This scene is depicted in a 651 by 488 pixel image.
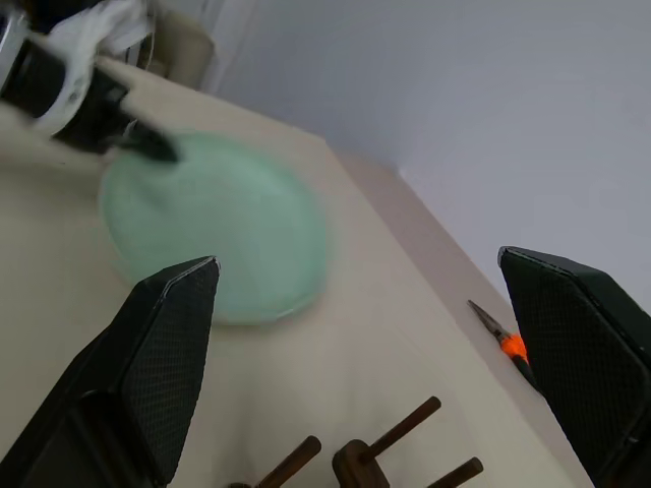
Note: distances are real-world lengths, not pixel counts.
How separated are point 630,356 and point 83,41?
32.8cm

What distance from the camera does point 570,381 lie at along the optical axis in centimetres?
7.5

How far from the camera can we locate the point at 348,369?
341mm

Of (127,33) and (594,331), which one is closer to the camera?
(594,331)

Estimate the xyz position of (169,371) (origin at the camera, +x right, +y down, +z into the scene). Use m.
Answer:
(-0.027, 0.023, 0.071)

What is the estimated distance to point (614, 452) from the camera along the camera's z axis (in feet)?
0.211

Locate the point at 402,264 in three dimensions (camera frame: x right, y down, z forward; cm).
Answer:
(11.0, 2.9, 54.2)

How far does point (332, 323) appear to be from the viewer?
37.2 cm

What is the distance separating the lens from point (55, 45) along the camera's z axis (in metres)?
0.258

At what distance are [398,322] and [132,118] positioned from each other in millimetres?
317

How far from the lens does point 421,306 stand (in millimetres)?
486

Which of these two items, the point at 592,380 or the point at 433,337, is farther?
the point at 433,337

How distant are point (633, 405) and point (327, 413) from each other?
0.260 metres

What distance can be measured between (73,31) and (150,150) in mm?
104

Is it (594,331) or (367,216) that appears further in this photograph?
(367,216)

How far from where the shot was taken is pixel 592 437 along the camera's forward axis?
6.9 centimetres

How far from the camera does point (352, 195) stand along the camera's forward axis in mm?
641
